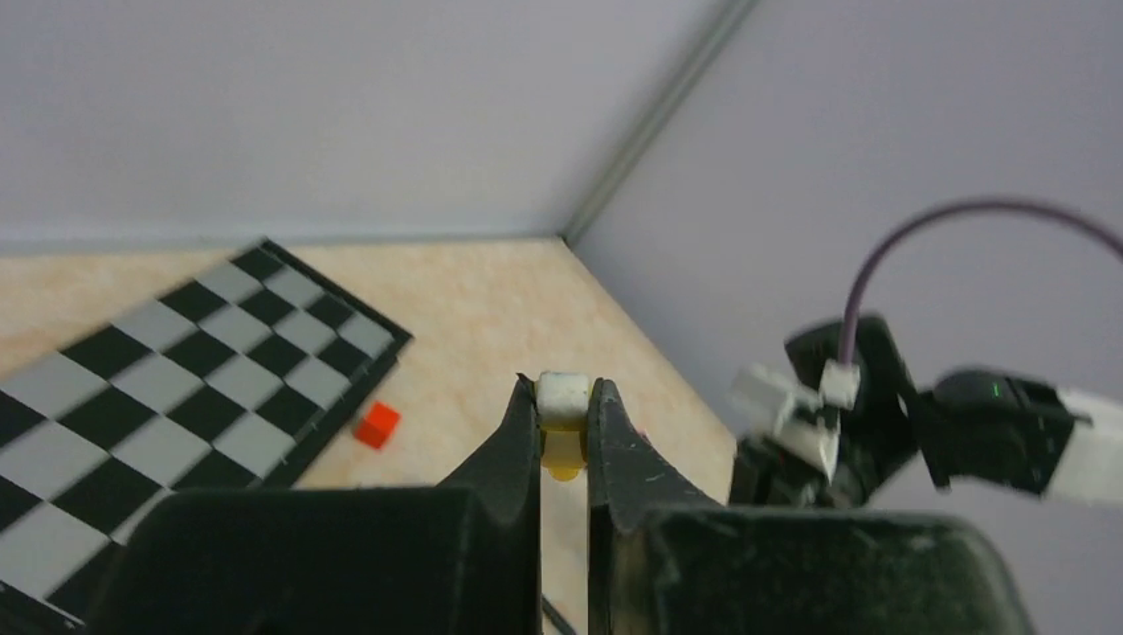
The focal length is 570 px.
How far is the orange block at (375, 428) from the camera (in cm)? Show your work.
Real span ≈ 3.3 cm
Edges: (366, 443), (389, 407)
Span in the image = sqrt((389 - 366)^2 + (443 - 407)^2) = 43 px
Depth = focal length * real span / span in the image = 570 * 3.3 / 43 = 43.7 cm
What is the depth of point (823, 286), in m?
0.772
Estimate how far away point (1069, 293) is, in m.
0.625
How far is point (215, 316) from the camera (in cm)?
42.1
